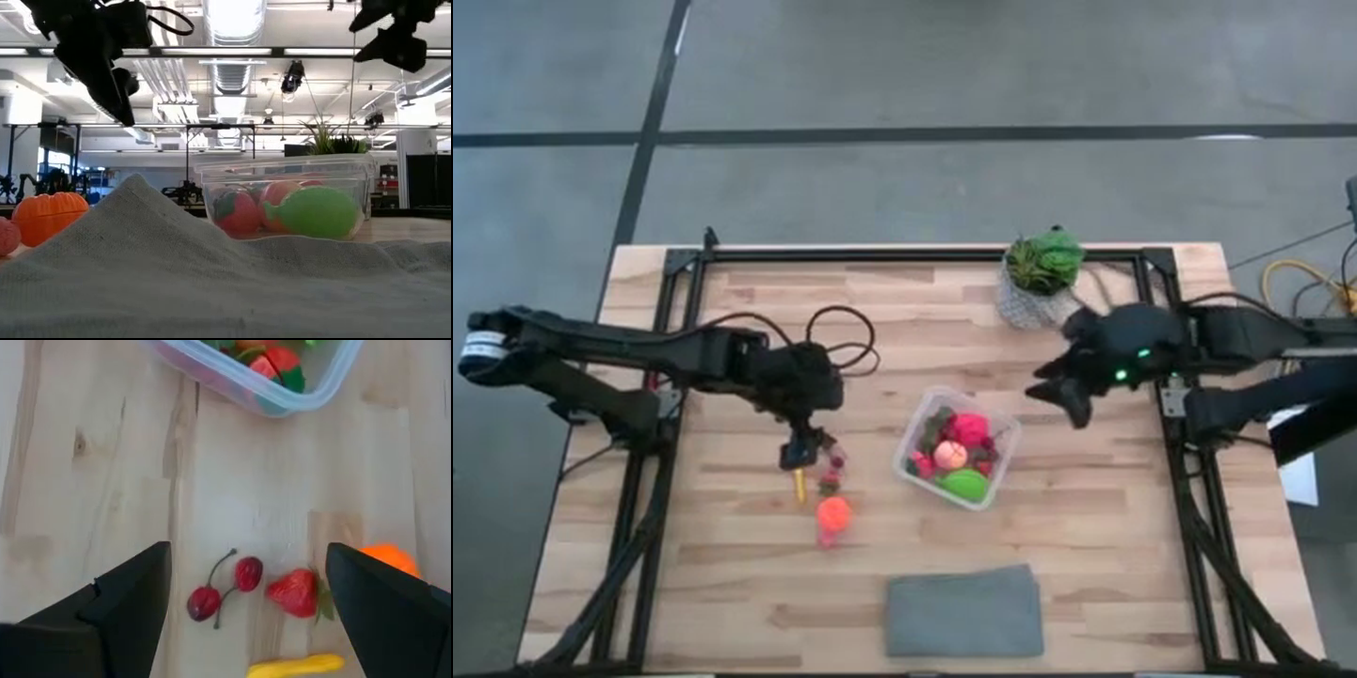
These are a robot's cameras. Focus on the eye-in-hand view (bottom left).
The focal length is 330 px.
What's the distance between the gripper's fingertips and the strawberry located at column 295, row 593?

121 mm.

